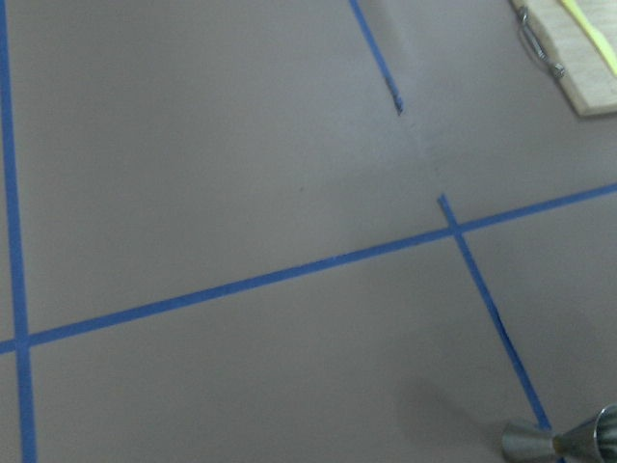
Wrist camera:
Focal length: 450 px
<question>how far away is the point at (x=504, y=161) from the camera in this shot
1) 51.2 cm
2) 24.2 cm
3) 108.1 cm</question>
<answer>1</answer>
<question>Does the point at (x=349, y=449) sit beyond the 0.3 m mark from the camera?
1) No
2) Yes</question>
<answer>2</answer>
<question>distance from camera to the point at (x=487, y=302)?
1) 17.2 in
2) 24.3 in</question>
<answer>1</answer>
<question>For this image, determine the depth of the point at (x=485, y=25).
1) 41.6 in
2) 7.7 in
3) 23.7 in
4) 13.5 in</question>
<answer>3</answer>
